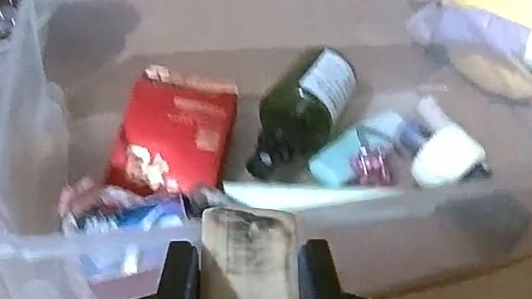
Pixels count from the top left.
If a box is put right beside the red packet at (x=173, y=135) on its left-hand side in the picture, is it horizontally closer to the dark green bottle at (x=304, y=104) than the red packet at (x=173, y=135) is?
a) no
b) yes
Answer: a
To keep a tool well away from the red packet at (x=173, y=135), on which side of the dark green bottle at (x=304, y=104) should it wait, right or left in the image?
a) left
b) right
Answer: b
